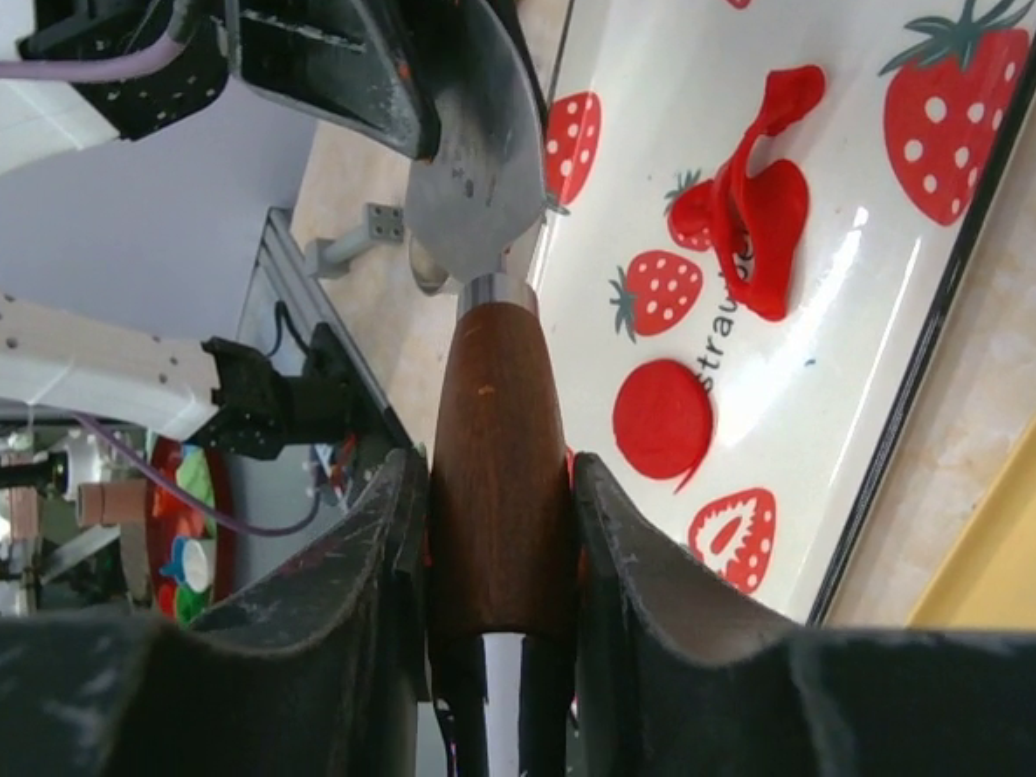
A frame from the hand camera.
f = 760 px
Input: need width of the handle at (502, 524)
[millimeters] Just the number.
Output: 23
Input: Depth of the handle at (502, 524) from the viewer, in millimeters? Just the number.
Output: 122
